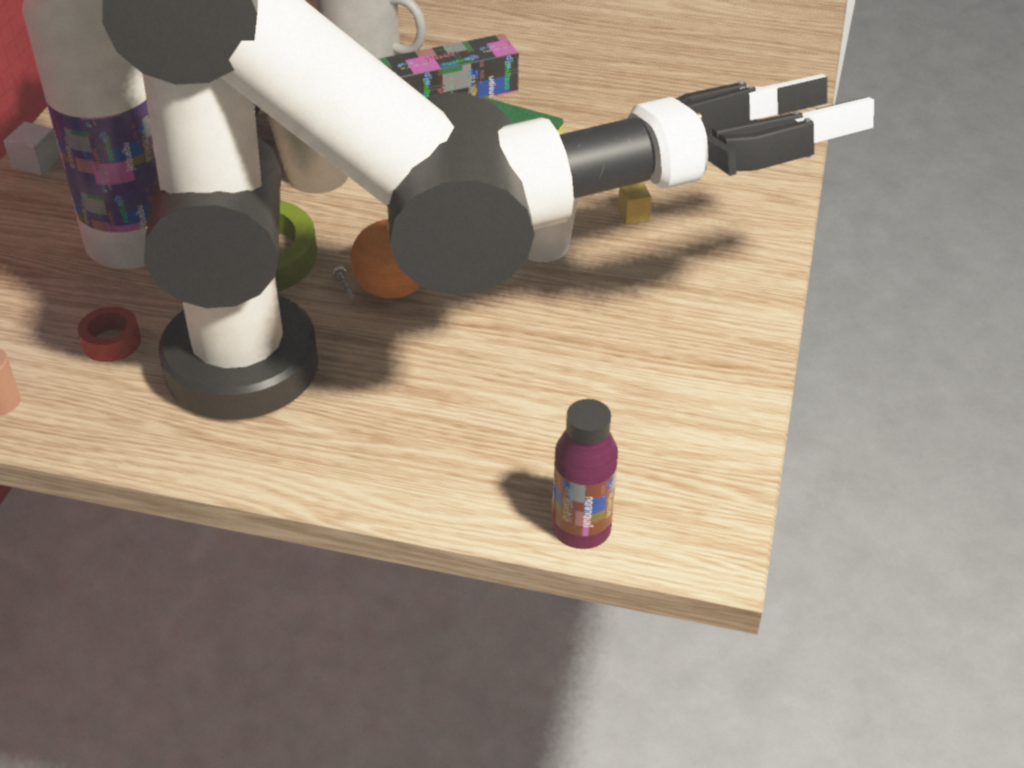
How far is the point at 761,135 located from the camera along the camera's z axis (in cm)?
93.0

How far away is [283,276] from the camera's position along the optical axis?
118.8 centimetres

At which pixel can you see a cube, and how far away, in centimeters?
[32, 148], 129.2 centimeters

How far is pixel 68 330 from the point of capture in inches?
45.59

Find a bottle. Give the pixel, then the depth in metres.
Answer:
[584,476], 0.941 metres

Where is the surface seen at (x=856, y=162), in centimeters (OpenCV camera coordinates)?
(65.2, -41.9, 263.6)

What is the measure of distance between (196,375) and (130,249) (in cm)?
19.3

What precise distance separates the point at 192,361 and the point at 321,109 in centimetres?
28.3

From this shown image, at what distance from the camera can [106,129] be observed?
3.666 feet

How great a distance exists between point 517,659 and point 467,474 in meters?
0.834

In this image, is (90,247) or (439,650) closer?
(90,247)

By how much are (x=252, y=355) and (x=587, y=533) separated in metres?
0.298

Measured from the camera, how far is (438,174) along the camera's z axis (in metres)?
0.876

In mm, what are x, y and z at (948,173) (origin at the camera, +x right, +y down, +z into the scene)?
(819, -395, 2612)

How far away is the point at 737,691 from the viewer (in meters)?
1.792

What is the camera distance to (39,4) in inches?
41.52

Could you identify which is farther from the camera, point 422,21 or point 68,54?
point 422,21

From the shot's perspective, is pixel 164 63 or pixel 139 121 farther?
pixel 139 121

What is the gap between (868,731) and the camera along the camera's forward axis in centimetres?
175.1
